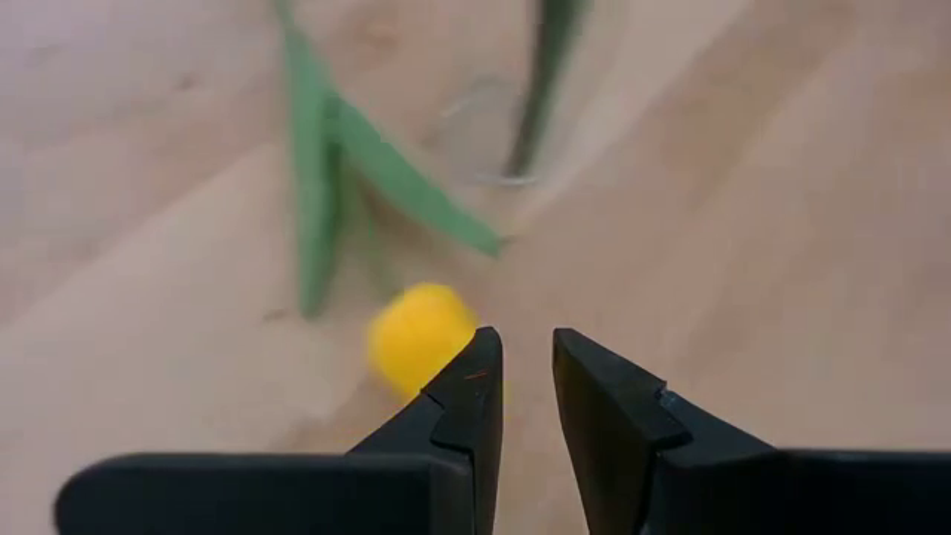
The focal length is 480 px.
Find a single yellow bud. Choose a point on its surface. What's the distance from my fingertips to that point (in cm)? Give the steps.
Where the fingertips would meet: at (523, 356), depth ≈ 11.0 cm
Single yellow bud: at (421, 335), depth ≈ 13.9 cm
Ahead = object depth - fingertip depth = 13.9 - 11.0 = 2.9 cm
Right of the fingertips ≈ -2.7 cm
Down from the fingertips ≈ -0.1 cm
Straight-line distance = √(ahead² + right² + down²) = √(2.9² + (-2.7)² + (-0.1)²) = 4.0 cm
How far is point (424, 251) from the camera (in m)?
0.18
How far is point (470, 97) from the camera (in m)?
0.21
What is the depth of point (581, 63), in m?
0.22
